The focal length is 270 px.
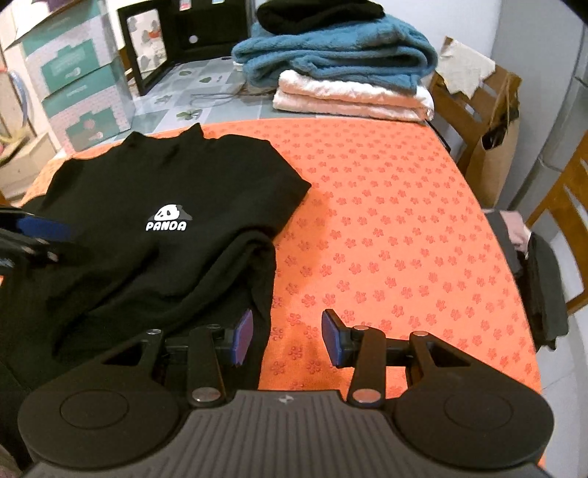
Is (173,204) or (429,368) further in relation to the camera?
(173,204)

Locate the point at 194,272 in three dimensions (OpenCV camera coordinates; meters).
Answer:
(-0.073, 0.019, 0.207)

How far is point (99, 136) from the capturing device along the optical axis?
42.5 centimetres

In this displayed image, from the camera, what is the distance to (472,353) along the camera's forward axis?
0.192 meters

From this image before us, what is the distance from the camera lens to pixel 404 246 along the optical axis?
0.865ft

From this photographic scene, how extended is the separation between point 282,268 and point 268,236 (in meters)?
0.033

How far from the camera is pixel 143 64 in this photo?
0.545 m

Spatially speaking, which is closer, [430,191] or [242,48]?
[430,191]

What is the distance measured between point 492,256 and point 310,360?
0.239 m

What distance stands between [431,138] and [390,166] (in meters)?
0.136

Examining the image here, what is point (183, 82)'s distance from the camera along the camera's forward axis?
588 mm

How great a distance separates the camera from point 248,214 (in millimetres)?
242

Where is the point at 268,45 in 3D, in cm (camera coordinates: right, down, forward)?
(-3.0, -33.5, 36.0)

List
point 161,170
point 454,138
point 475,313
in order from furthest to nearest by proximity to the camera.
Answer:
point 454,138
point 161,170
point 475,313

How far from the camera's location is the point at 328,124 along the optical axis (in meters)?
0.406

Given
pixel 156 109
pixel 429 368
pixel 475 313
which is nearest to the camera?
pixel 429 368

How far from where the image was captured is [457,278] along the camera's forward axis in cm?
23.9

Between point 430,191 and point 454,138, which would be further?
point 454,138

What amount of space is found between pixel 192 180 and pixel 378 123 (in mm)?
312

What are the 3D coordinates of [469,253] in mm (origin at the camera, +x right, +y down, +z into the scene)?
(204, 6, 255)

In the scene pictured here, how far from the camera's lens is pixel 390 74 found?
351mm

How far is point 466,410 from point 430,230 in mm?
268

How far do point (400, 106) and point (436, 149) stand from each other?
0.322ft
